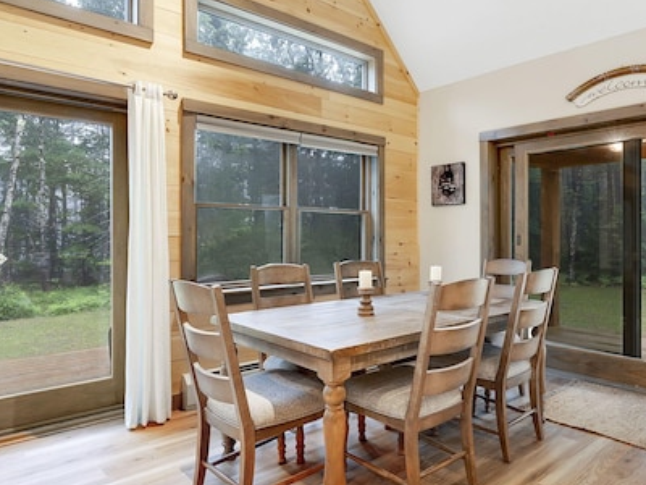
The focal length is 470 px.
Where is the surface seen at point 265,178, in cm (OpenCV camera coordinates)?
(-44, -52, 391)

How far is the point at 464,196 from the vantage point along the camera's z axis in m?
4.44

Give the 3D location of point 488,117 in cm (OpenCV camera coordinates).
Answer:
(157, -118, 422)

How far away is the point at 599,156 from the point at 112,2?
146 inches

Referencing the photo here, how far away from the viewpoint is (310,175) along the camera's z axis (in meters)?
4.17

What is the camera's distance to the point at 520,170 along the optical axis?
407 cm

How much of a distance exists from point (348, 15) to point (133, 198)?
2.66 metres

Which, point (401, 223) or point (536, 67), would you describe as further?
point (401, 223)

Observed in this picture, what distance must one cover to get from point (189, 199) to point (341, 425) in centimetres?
211

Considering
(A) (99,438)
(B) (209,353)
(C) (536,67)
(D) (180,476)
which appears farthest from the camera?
(C) (536,67)

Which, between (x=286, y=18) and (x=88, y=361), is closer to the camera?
(x=88, y=361)

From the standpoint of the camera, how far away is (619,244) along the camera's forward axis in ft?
11.3

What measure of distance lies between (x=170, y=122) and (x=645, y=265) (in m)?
3.62

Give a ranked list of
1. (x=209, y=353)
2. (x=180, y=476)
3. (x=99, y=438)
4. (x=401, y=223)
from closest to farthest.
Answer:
1. (x=209, y=353)
2. (x=180, y=476)
3. (x=99, y=438)
4. (x=401, y=223)

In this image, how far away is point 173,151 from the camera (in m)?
3.33

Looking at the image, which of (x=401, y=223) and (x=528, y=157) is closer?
(x=528, y=157)

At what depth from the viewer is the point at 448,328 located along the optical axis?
1837 mm

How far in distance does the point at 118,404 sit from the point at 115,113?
6.31 ft

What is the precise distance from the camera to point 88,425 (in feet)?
10.1

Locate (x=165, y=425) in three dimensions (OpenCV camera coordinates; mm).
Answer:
(-958, 1148, 3065)

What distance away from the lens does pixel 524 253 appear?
4.08 metres

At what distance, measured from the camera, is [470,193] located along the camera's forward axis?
4393mm

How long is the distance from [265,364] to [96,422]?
1214 millimetres
